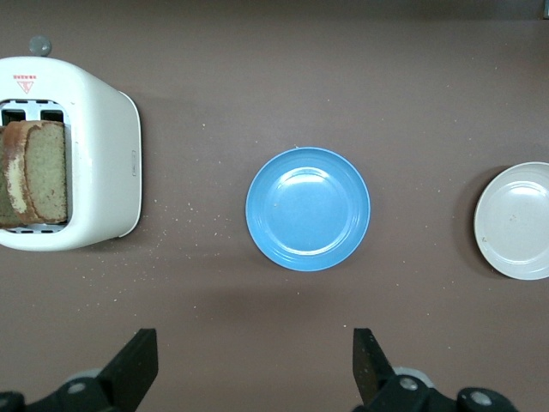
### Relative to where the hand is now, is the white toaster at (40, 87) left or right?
Confirmed: left.

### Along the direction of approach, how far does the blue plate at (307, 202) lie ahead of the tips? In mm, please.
Roughly 386 millimeters ahead of the tips.

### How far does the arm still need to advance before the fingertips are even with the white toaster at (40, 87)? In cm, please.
Estimated 21.8 centimeters.

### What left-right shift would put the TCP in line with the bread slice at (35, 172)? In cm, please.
Roughly 22.4 centimeters to the left for the bread slice at (35, 172).

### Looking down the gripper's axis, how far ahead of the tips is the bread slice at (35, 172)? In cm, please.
16.2 centimeters from the fingertips.

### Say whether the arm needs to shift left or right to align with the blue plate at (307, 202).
The blue plate at (307, 202)? right.

